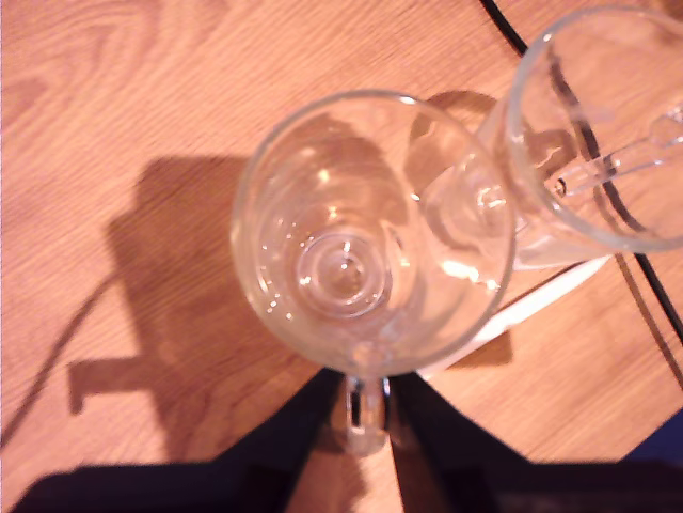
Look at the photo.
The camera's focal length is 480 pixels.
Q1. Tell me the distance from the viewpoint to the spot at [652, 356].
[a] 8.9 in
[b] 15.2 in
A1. a

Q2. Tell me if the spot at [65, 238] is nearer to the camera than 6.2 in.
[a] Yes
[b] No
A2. b

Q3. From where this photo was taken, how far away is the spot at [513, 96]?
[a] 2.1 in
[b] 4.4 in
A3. b

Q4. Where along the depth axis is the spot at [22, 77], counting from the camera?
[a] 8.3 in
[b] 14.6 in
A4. a

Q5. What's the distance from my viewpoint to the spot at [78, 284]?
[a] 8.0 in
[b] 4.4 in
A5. a

